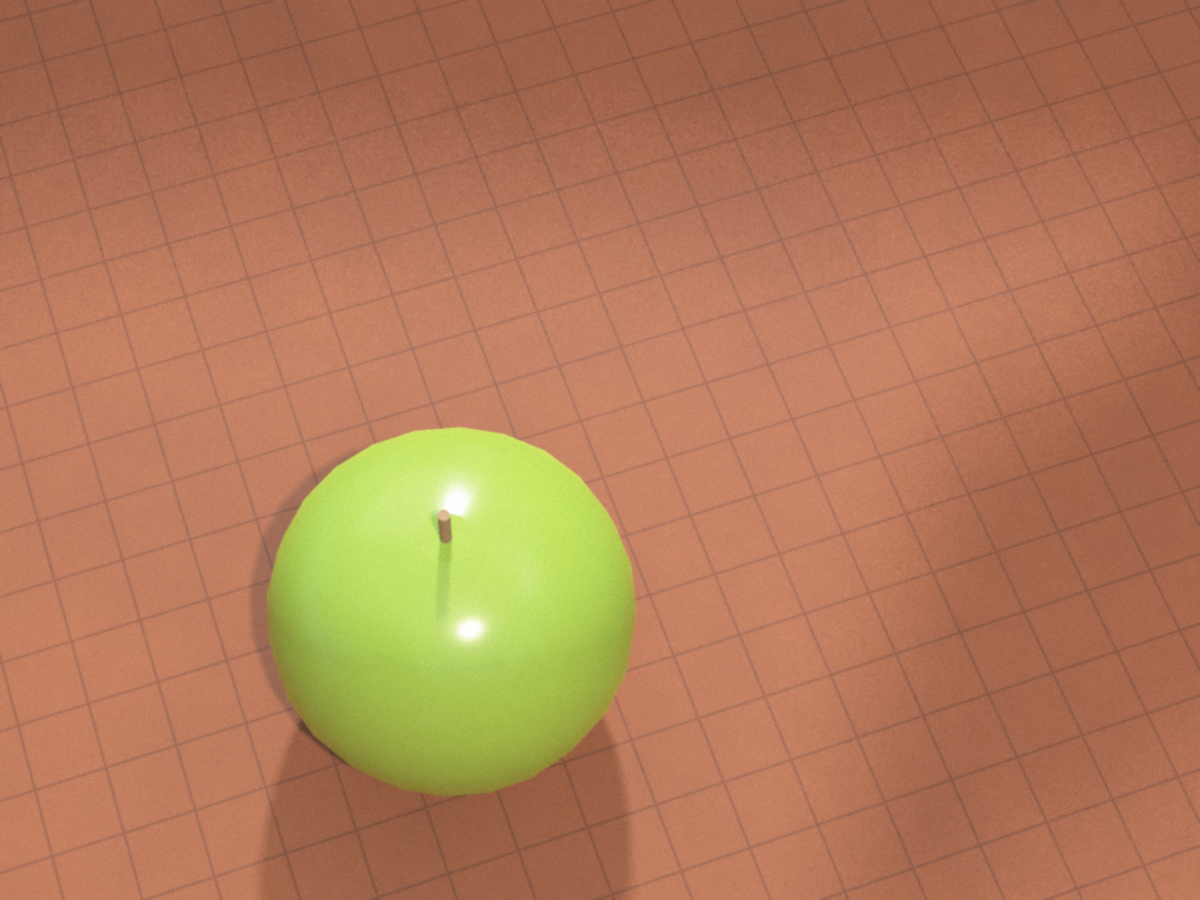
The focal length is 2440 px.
point 346,674 distance from lens = 19 inches.
point 333,441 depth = 22 inches.
point 345,703 distance to camera = 19 inches.
measured depth of point 671,817 = 21 inches.
point 349,599 observed depth = 19 inches.
point 733,599 depth value = 22 inches.
